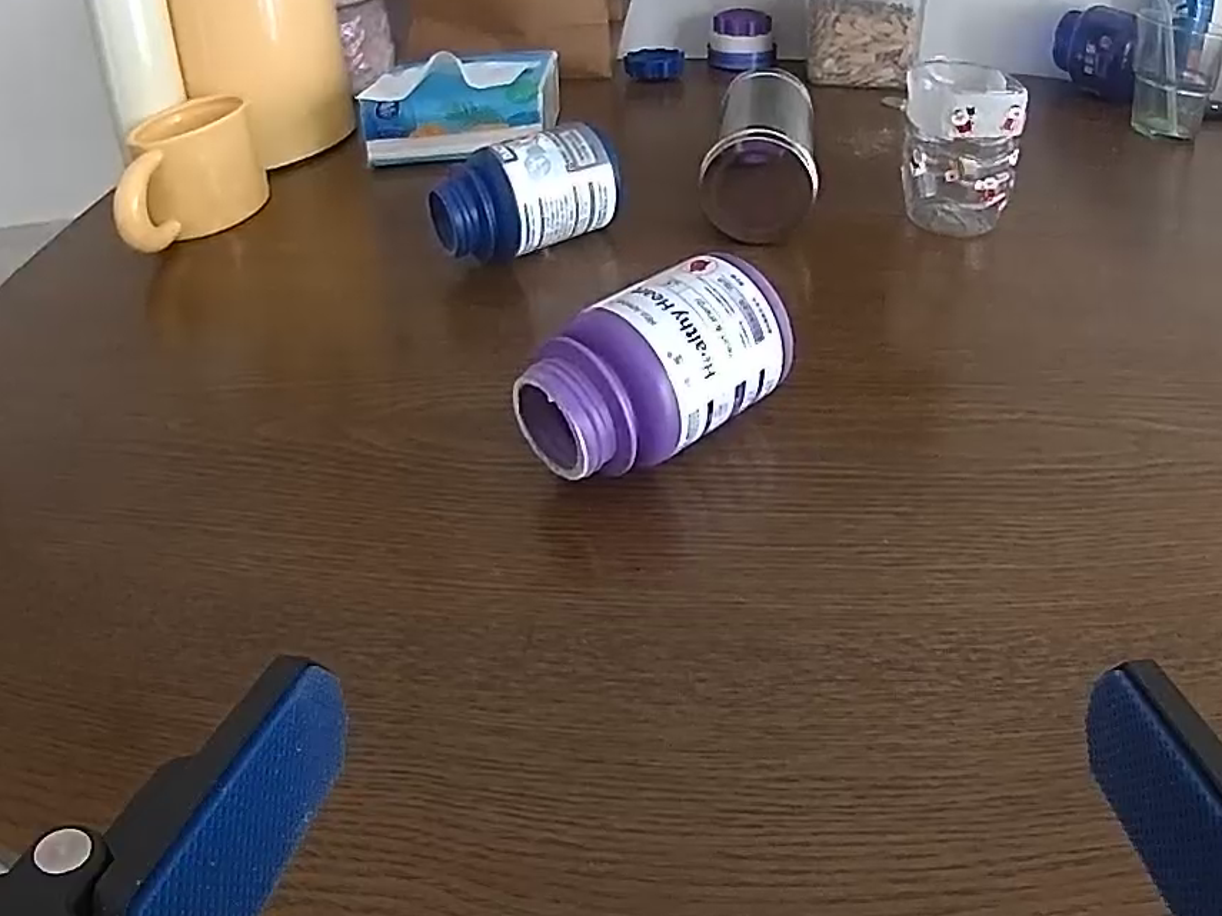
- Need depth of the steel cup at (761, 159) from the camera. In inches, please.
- I'd say 17.8 inches.
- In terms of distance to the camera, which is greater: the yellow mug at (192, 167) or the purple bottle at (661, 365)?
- It would be the yellow mug.
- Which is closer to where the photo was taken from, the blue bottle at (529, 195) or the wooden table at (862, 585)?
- The wooden table, I think.
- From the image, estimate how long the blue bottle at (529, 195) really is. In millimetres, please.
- I make the blue bottle at (529, 195) about 103 millimetres.
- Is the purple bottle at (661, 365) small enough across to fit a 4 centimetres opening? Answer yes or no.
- No
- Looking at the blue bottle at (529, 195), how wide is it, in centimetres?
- It's about 5.9 centimetres across.
